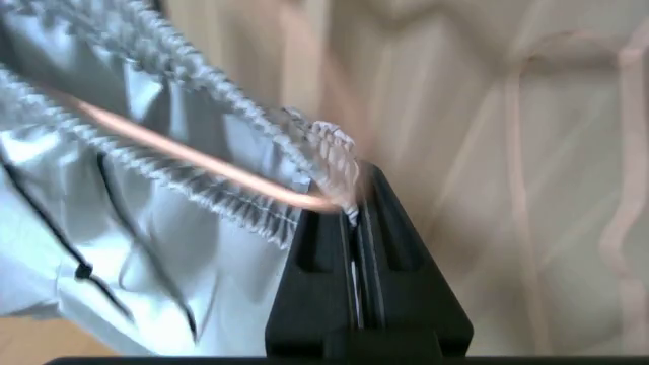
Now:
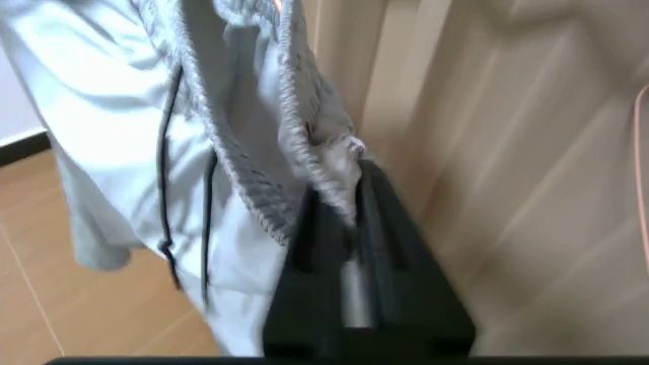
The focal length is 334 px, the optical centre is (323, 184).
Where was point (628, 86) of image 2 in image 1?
[502, 72]
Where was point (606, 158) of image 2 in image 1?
[500, 141]
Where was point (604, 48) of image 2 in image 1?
[476, 38]
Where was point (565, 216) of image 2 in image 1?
[477, 201]
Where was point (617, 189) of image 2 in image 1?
[514, 169]
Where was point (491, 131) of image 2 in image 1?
[397, 127]
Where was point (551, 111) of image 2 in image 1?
[444, 101]
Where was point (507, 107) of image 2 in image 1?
[406, 103]
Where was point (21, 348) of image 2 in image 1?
out of view
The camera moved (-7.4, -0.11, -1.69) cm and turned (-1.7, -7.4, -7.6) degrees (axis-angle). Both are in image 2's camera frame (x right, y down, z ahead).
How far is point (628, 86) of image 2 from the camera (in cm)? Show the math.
In image 1: (502, 72)
Lens distortion: small
Corrected for the turn = (502, 72) rotated by (1.7, 7.4, 7.6) degrees = (580, 81)
Parallax in x = 580 − 628 = -48 px
Pixels from centre = 580 − 323 = 257 px
Depth = (focal length × move right − pixels from centre × move ahead) ÷ parallax = (334 × (-7.4) − 257 × (-1.69)) ÷ (-48) = (-2471.6 − (-434.33)) ÷ (-48) = -2037.27 ÷ (-48) = 42.4 cm
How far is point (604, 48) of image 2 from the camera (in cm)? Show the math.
In image 1: (476, 38)
Lens distortion: small
Corrected for the turn = (476, 38) rotated by (1.7, 7.4, 7.6) degrees = (555, 41)
Parallax in x = 555 − 604 = -49 px
Pixels from centre = 555 − 323 = 232 px
Depth = (focal length × move right − pixels from centre × move ahead) ÷ parallax = (334 × (-7.4) − 232 × (-1.69)) ÷ (-49) = (-2471.6 − (-392.08)) ÷ (-49) = -2079.52 ÷ (-49) = 42.4 cm
